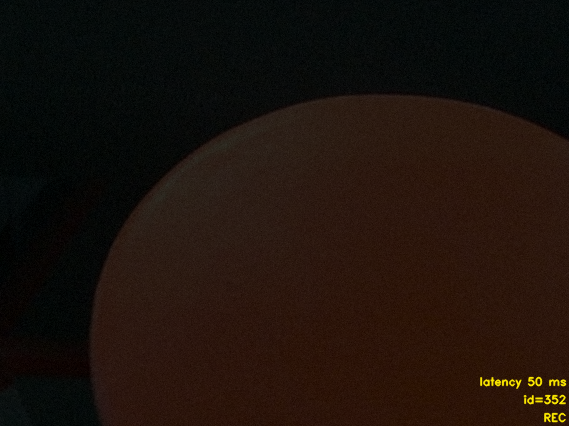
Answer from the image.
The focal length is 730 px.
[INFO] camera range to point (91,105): 19.0 centimeters
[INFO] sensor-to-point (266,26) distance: 19.1 centimeters
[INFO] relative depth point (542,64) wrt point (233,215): 12.6 centimeters
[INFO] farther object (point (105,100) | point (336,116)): point (105,100)
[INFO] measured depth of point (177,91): 18.8 centimeters
